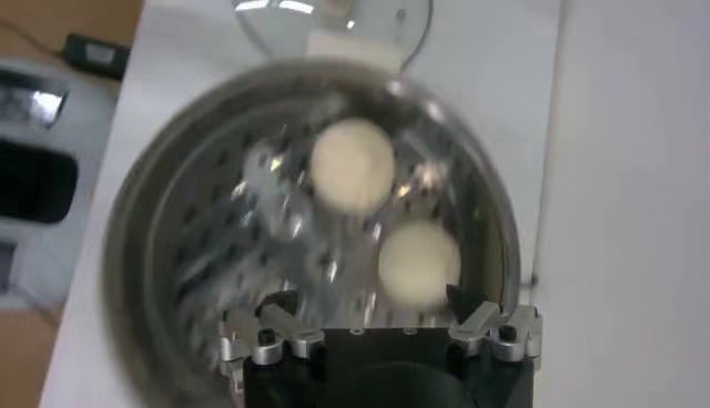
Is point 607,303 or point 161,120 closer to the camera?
point 161,120

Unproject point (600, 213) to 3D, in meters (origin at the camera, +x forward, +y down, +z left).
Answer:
(0.569, 0.004, -0.381)

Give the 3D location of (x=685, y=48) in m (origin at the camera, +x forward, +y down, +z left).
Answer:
(0.537, -0.241, -0.485)

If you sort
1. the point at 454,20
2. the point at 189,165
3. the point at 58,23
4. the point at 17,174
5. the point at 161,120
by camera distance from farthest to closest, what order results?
1. the point at 58,23
2. the point at 17,174
3. the point at 454,20
4. the point at 161,120
5. the point at 189,165

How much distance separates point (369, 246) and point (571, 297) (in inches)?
15.64

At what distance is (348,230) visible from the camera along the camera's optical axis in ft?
1.074

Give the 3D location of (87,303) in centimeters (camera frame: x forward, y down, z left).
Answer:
(40.7, 10.4, 30.5)

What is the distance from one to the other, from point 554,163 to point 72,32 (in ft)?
4.471

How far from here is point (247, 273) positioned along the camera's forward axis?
12.27 inches

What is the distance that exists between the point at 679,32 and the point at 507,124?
0.911ft

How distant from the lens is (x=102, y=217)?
421 mm

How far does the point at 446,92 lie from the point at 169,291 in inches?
17.28

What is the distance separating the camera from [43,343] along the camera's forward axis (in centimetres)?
102.7

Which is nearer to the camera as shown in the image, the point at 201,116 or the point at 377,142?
the point at 201,116

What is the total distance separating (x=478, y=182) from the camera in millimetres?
312

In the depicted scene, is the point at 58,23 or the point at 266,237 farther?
the point at 58,23

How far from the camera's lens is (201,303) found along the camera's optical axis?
0.301 meters

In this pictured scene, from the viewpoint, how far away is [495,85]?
0.553m

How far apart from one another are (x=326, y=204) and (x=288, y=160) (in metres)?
0.052

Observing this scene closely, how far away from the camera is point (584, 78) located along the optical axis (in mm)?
562

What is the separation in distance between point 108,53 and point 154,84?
2.912 ft

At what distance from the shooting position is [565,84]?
571 millimetres

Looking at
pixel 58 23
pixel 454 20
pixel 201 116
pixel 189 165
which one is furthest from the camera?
pixel 58 23
